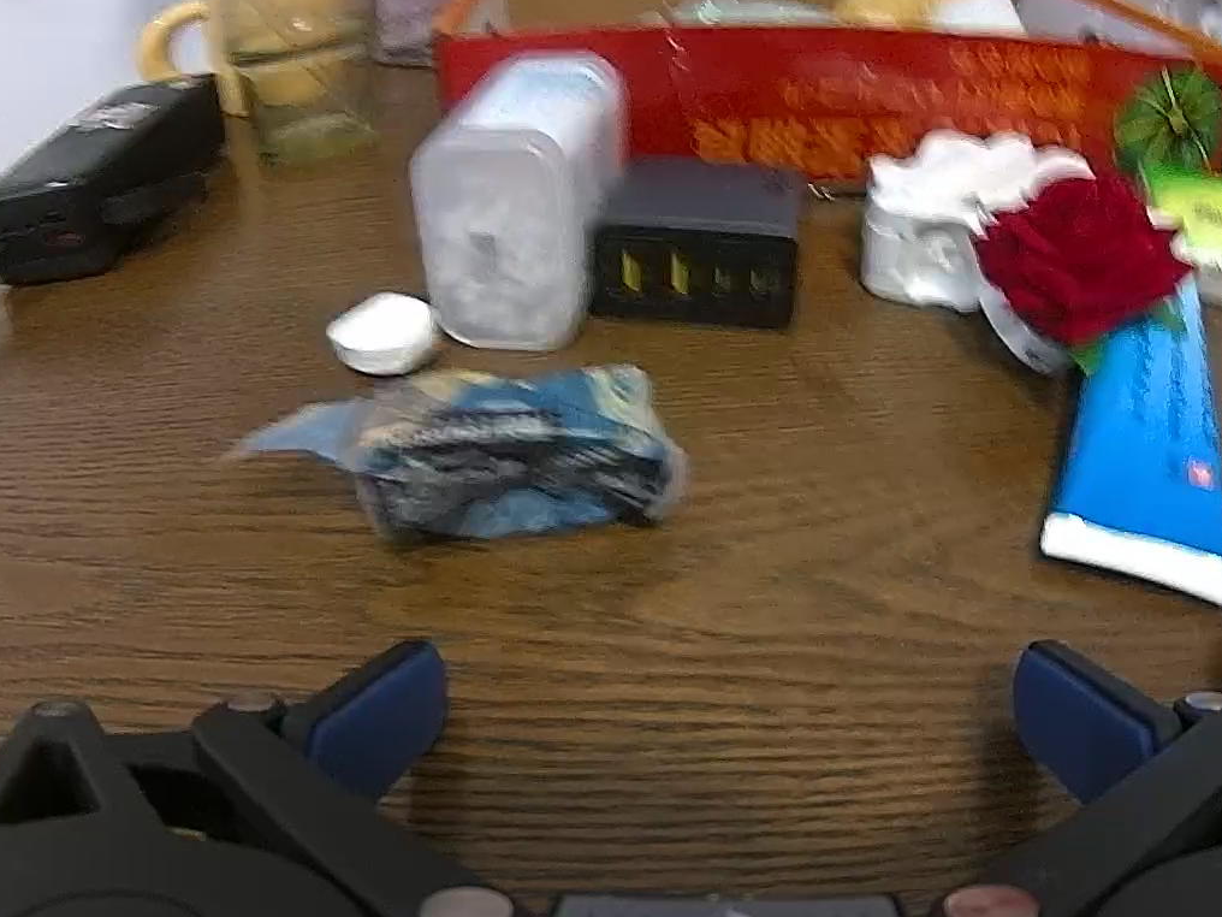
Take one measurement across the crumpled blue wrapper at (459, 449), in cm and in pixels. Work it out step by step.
Actual size ~ 3.5 cm
Edge pixels: (457, 372), (463, 536)
Size in pixels = sqrt((463 - 457)**2 + (536 - 372)**2) = 164 px
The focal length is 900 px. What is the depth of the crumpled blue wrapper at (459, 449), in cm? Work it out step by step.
Distance = focal length * actual size / size in pixels = 900 * 3.5 / 164 = 19.2 cm
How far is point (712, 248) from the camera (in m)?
0.245
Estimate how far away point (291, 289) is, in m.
0.279
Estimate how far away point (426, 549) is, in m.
0.187
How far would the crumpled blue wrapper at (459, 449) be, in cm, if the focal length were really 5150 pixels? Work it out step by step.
Distance = focal length * actual size / size in pixels = 5150 * 3.5 / 164 = 109.9 cm
